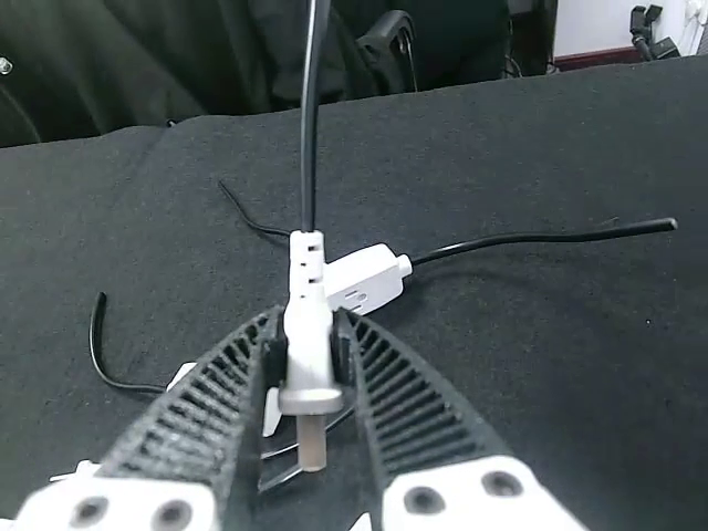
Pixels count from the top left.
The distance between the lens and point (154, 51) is 52.9 cm.
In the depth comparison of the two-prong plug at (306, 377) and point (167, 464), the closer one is point (167, 464).
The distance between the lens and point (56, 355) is 30.5 cm.
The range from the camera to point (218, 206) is 36.8 cm.
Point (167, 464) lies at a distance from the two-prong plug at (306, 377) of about 4.3 cm.
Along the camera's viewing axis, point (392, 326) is 25.5 cm out.
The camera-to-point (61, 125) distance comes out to 59.1 cm.
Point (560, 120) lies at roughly 33.2 cm from the camera.
